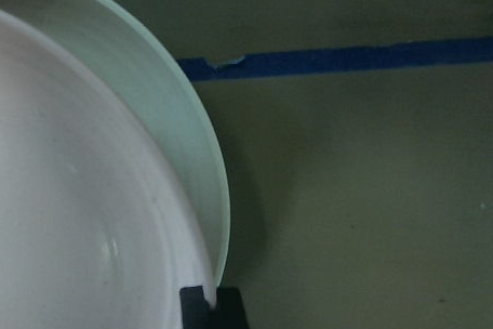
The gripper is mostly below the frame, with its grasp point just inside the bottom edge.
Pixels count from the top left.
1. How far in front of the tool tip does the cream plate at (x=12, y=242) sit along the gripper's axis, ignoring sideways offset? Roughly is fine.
4 centimetres.
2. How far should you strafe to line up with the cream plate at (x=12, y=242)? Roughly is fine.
Left: 8 centimetres.
